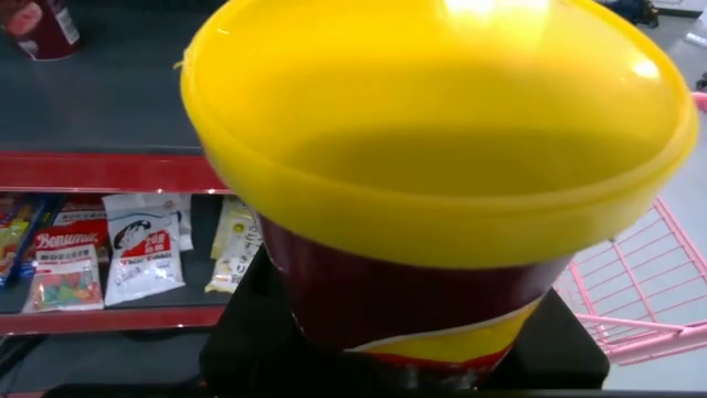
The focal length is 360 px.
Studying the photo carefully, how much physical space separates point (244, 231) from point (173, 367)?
520mm

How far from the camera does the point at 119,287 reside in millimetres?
670

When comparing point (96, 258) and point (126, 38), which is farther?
point (96, 258)

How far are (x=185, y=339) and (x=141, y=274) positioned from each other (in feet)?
1.41

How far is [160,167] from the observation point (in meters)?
0.35

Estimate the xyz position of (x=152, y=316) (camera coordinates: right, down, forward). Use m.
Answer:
(-0.374, 0.227, 0.684)

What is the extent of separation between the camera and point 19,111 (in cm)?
36.9

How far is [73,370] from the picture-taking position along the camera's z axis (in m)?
0.95

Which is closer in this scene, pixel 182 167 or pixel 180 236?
pixel 182 167

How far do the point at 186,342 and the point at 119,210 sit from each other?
0.48 m

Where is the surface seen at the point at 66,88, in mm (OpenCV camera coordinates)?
(-314, -122, 398)

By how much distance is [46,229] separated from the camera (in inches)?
27.65

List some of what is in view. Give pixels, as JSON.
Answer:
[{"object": "yellow lid", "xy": [442, 166]}]

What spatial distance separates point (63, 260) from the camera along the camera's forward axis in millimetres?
669

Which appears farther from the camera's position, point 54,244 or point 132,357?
point 132,357

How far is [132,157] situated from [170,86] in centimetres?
11.6

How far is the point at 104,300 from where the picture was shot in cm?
66.8

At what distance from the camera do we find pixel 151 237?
705mm
